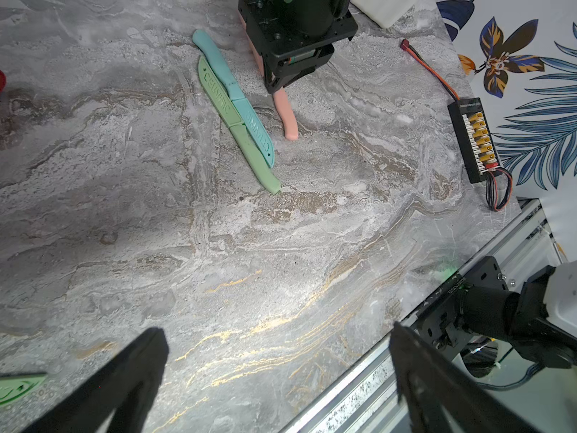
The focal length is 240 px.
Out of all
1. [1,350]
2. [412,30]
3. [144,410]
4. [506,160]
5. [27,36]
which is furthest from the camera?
[506,160]

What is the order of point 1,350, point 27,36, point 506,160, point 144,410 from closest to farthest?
point 144,410 → point 1,350 → point 27,36 → point 506,160

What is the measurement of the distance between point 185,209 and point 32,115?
0.154 m

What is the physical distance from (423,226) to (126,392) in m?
0.406

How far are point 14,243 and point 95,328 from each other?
95mm

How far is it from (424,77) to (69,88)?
51.1cm

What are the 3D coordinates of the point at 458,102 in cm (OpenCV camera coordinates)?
(29.8, -18.8, 42.9)

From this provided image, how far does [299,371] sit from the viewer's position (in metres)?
0.285

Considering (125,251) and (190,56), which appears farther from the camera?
(190,56)

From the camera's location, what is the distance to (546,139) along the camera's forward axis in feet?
1.565

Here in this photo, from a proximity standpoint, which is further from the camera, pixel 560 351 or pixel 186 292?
pixel 560 351

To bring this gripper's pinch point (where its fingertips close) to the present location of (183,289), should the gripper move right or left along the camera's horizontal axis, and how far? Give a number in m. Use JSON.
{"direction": "left", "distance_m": 0.104}

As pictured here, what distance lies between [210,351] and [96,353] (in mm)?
99

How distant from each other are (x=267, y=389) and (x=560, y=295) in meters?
0.332

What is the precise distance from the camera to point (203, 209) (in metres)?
0.260

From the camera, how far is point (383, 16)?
1.221 ft

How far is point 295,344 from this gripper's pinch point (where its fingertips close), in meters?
0.210

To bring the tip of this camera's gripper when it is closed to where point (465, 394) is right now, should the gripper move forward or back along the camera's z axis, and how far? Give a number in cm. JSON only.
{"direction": "back", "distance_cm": 3.2}

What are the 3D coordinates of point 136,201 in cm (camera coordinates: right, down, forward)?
(-15.2, -1.4, 23.5)

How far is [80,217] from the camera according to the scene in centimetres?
21.7

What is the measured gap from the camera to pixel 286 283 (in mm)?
289

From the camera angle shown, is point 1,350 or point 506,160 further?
point 506,160

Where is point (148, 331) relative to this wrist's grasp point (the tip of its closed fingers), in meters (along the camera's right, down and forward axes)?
(-0.048, -0.007, -0.008)

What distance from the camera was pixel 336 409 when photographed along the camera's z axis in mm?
297

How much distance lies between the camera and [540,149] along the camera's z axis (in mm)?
490

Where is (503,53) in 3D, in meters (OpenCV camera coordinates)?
(0.421, -0.298, 0.476)

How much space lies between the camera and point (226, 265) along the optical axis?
10.42 inches
